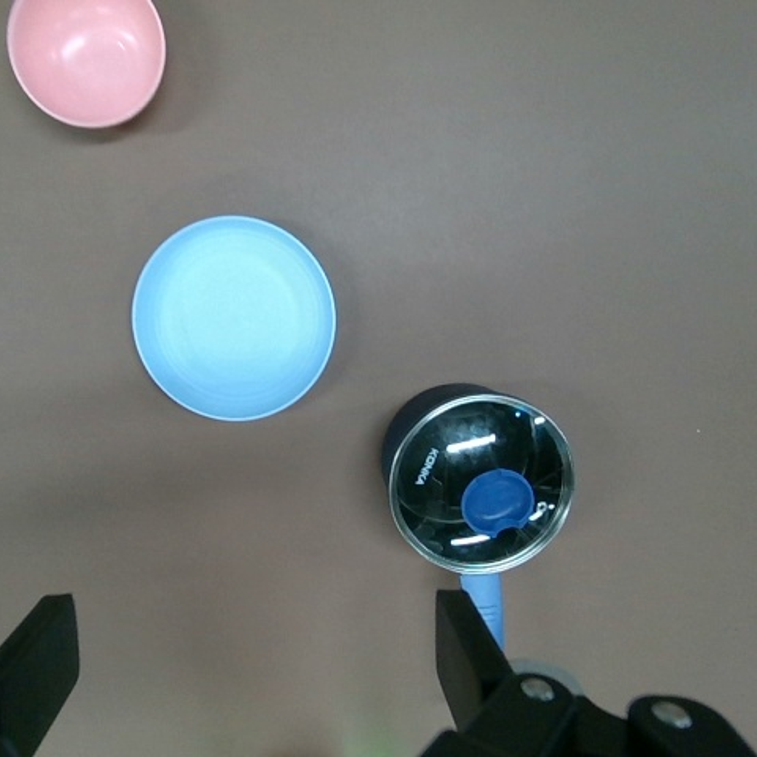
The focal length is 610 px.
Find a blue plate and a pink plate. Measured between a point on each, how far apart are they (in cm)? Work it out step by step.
Blue plate: pixel (232, 303), depth ≈ 61.6 cm
Pink plate: pixel (89, 59), depth ≈ 57.2 cm
Offset in the image plane ≈ 26.2 cm
Depth offset = 61.6 - 57.2 = 4.4 cm
Total distance = sqrt(offset in the image plane^2 + depth offset^2) = sqrt(26.2^2 + 4.4^2) = 26.6 cm
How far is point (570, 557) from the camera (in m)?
0.658
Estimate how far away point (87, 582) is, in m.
0.655
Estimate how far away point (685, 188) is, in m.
0.594
